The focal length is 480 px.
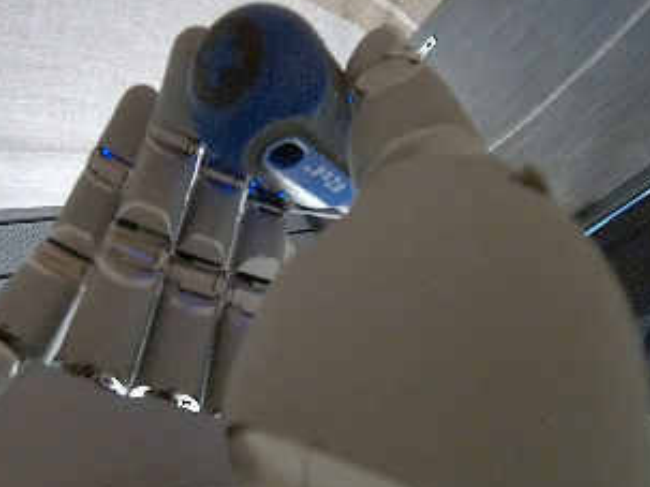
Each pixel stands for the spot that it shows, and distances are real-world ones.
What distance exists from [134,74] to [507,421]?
29.45 inches

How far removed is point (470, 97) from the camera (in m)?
1.935

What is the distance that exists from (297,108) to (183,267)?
41 millimetres

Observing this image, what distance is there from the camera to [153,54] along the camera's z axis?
2.246 ft

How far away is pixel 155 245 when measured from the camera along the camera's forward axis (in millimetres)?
104

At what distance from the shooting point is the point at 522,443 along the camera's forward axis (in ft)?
0.177

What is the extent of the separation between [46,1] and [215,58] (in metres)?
0.569

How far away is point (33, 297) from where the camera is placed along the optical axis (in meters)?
0.084

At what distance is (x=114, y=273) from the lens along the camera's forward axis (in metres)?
0.095

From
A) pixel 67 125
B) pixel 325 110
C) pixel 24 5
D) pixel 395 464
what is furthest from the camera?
pixel 67 125

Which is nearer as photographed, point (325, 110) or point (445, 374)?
point (445, 374)

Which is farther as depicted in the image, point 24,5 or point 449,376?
point 24,5

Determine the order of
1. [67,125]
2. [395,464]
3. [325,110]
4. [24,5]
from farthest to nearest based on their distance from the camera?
[67,125] > [24,5] > [325,110] > [395,464]

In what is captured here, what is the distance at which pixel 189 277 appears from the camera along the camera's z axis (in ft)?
0.353

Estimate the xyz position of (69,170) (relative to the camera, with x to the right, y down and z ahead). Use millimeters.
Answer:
(-434, -116, 748)

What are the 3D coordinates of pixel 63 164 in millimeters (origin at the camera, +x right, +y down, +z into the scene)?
(-434, -123, 729)

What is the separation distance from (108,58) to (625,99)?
5.333ft

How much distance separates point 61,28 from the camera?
1.853 feet

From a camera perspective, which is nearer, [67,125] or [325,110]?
[325,110]

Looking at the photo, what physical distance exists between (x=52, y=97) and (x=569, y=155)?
1.671 metres

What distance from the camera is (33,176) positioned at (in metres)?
0.708

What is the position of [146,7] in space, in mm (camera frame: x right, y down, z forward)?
(-240, -290, 623)

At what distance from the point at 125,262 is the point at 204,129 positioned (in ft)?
0.110
